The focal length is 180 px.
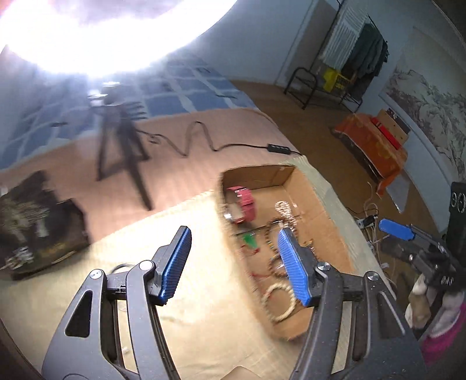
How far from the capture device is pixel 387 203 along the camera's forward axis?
109.9 cm

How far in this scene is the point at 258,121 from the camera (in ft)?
1.728

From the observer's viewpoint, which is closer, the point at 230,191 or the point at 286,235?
the point at 286,235

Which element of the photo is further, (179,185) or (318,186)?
(318,186)

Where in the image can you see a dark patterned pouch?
(38, 222)

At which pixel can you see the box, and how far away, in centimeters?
(317,205), 29.8 centimeters

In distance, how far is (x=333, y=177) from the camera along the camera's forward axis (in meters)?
1.038

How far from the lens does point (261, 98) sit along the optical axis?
4.805 ft

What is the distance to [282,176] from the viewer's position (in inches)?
13.54

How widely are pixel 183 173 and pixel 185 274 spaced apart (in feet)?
0.609

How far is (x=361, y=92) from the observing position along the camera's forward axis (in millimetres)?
1674

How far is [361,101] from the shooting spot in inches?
80.85

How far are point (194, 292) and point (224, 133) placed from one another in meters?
0.361

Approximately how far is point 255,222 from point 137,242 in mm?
195

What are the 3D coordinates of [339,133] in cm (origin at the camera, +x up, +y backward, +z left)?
(47.1, -140.1, -97.1)

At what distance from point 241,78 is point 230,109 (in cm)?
139.2

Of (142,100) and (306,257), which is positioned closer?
(306,257)

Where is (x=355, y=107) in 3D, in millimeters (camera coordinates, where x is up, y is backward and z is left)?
(1302, -2323, -2071)

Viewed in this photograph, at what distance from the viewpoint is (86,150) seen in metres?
0.295
